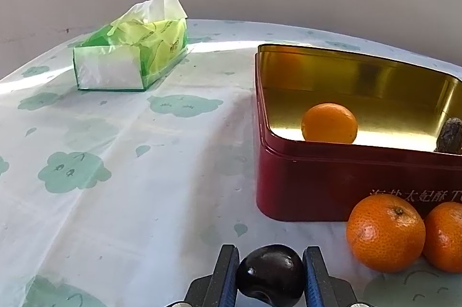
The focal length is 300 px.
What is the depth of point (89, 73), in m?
0.263
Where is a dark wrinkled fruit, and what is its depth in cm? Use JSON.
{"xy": [452, 136], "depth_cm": 21.0}
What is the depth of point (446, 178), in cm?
15.4
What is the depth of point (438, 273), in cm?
14.1
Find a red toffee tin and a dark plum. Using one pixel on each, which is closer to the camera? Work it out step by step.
Red toffee tin: at (393, 183), depth ≈ 15.0 cm
Dark plum: at (270, 277), depth ≈ 10.7 cm
Compare the depths: 10.7 < 15.0
Answer: dark plum
